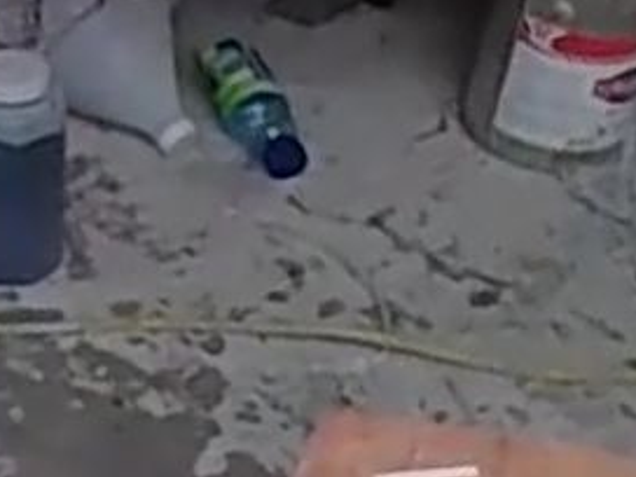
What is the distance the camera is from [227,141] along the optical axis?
1.655m

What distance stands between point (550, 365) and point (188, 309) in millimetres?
307

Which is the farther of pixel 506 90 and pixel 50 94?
pixel 506 90

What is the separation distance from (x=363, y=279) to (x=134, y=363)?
239 mm

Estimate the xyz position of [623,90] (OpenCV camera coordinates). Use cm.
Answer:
(29.8, -14.6, 170.5)

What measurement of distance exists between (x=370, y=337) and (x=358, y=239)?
0.154 metres

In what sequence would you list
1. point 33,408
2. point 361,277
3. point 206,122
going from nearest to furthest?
point 33,408, point 361,277, point 206,122

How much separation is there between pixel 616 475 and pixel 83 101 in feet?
2.748

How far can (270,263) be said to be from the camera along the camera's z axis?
1505 millimetres

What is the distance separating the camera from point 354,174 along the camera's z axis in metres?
1.641

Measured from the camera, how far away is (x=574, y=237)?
159.1cm

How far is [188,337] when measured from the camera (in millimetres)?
1410

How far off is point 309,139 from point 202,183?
0.132m

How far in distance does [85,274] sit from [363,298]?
9.63 inches

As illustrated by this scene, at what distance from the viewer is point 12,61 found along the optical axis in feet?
4.506

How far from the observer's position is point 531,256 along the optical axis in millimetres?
1565

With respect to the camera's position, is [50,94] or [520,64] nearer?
[50,94]

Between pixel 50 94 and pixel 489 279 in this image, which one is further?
pixel 489 279

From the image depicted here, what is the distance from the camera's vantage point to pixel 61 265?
1.428m

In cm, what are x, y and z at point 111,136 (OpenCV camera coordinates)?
(-20.1, -9.9, 163.0)

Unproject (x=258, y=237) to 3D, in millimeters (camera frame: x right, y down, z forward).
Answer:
(-54, -1, 1538)

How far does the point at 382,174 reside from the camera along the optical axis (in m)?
1.643

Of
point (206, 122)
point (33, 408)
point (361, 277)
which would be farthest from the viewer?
point (206, 122)
